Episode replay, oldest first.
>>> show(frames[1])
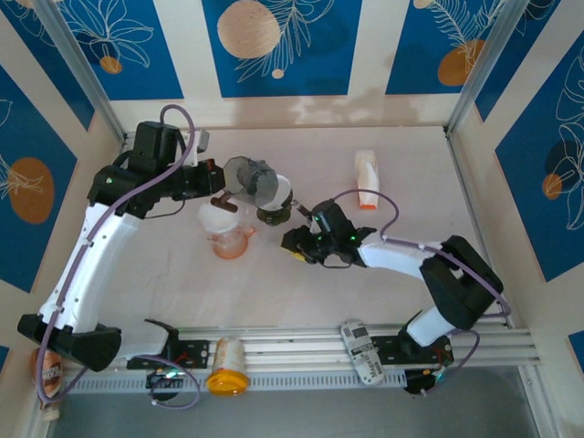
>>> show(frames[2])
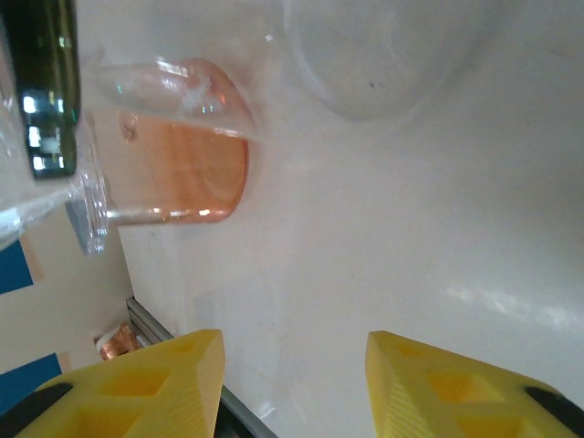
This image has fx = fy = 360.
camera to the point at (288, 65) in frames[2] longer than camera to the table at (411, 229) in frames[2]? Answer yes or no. Yes
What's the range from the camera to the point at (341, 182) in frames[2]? 0.17 meters.
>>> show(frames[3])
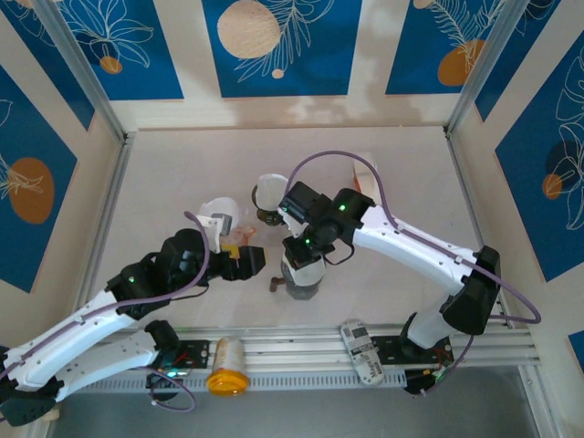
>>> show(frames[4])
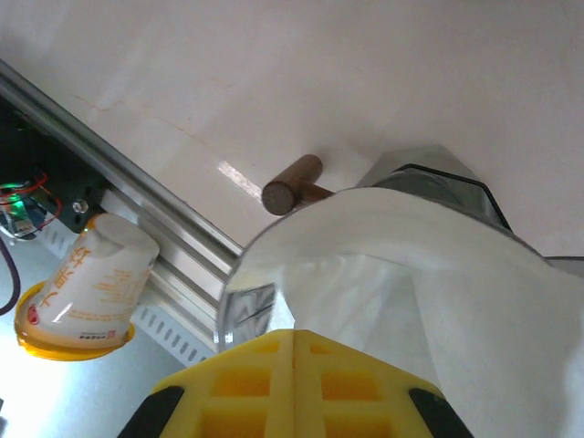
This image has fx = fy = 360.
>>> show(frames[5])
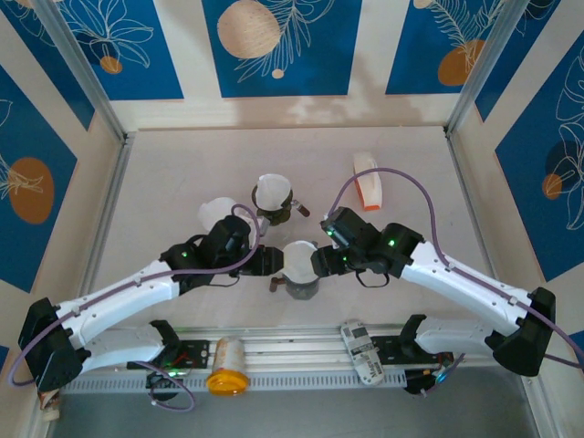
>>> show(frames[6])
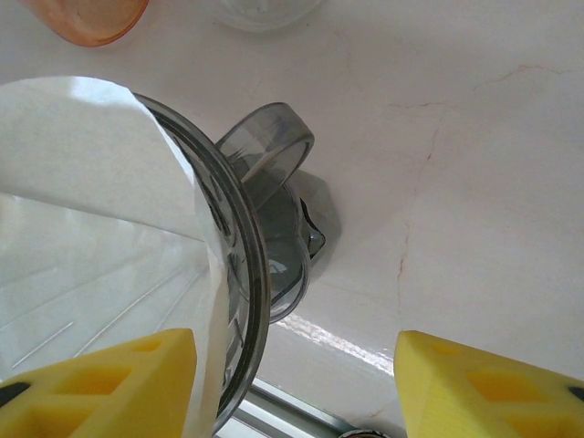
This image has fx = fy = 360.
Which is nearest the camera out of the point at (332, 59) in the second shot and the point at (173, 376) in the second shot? Should be the point at (173, 376) in the second shot.
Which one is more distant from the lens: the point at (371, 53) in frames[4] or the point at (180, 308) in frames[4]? The point at (180, 308) in frames[4] is more distant.
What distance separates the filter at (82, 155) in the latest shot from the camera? About 0.11 meters.
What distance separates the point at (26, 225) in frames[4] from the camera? Close to 0.37 meters.
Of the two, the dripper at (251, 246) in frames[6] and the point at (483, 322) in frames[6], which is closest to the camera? That's the dripper at (251, 246) in frames[6].
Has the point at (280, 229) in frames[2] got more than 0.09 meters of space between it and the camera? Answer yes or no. Yes
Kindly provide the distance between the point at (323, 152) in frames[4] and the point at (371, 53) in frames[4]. Roughly 0.07 meters in a straight line.
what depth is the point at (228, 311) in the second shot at Looks like 0.31 meters.
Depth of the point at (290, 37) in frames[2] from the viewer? I'd say 0.17 meters.
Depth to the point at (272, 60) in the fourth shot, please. It's 0.26 meters away.
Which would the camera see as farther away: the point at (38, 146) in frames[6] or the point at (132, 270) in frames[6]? The point at (132, 270) in frames[6] sits farther back.
